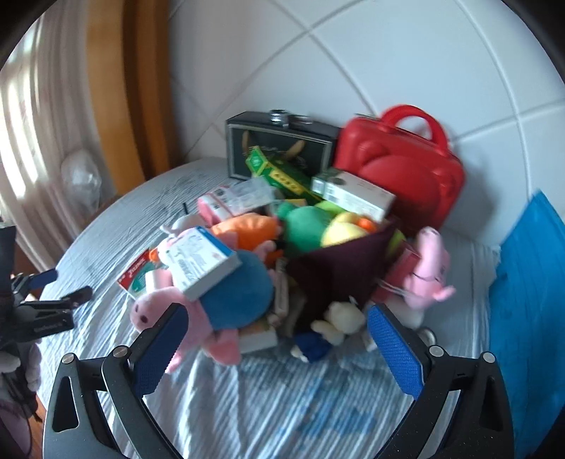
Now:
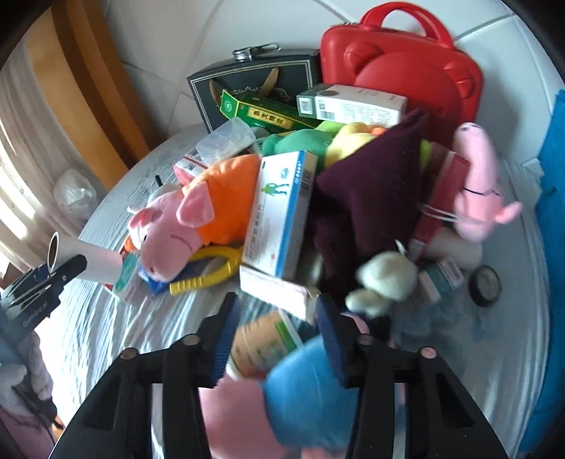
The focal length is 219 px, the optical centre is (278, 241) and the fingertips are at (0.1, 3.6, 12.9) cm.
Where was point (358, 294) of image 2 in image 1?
[319, 323]
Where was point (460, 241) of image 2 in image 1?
[405, 306]
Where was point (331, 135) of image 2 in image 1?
[331, 215]
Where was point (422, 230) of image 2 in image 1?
[377, 295]
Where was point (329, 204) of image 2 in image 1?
[319, 268]
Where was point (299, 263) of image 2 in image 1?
[288, 299]
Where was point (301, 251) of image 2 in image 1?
[291, 292]
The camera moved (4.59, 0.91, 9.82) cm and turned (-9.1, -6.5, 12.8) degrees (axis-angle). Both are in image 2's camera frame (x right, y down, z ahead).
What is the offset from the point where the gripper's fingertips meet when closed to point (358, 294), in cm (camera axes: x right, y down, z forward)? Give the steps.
Same point in image 1: (319, 323)
Lens distortion: too large to triangulate
Estimated depth ≈ 16.5 cm
Right of the camera ≈ 6.4 cm
Down from the camera ≈ 4.3 cm
From the fingertips = (right, down, depth) - fingertips = (6.4, 4.3, 16.5) - (0.1, 3.6, 12.9) = (6.3, 0.7, 3.6) cm
Between the fingers? no
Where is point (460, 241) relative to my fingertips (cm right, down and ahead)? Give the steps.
Same point in image 1: (405, 306)
Lens distortion: too large to triangulate
Estimated depth ≈ 18.8 cm
Right of the camera ≈ 21.1 cm
Down from the camera ≈ 0.0 cm
From the fingertips = (right, down, depth) - fingertips = (21.1, 0.0, 18.8) - (0.1, 3.6, 12.9) = (21.0, -3.6, 5.9) cm
Between the fingers? no
